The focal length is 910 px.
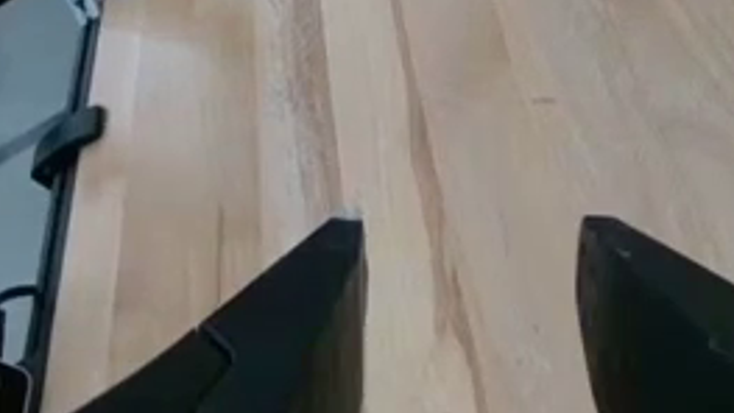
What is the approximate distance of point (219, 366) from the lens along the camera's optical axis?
0.07 m

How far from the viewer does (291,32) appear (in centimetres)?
50.6

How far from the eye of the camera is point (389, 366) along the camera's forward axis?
0.36 metres

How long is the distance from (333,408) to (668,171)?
0.905 feet

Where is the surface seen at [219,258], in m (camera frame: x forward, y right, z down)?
(0.443, -0.071, 0.024)

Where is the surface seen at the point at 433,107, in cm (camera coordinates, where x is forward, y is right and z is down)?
(41.4, 3.1, -4.6)

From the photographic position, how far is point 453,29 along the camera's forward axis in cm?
43.3

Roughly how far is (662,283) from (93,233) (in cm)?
46.2

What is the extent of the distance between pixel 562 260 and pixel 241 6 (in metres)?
0.30

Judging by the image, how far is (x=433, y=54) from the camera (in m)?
0.43

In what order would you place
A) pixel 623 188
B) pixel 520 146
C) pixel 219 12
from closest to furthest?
pixel 623 188 < pixel 520 146 < pixel 219 12

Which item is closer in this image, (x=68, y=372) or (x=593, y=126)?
(x=593, y=126)

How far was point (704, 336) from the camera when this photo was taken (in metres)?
0.07

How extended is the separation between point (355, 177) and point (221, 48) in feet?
0.54

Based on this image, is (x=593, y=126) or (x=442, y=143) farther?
(x=442, y=143)

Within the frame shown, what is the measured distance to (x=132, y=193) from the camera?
512 mm

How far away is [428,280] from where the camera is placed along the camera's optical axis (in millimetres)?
368

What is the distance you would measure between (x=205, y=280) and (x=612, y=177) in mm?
202

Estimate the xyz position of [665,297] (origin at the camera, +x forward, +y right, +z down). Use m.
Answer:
(0.081, 0.027, 0.008)

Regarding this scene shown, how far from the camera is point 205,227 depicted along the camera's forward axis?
0.46 meters

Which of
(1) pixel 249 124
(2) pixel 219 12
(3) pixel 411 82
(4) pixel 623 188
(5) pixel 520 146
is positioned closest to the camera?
(4) pixel 623 188

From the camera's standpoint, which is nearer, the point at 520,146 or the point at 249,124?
the point at 520,146

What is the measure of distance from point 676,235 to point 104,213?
0.33m
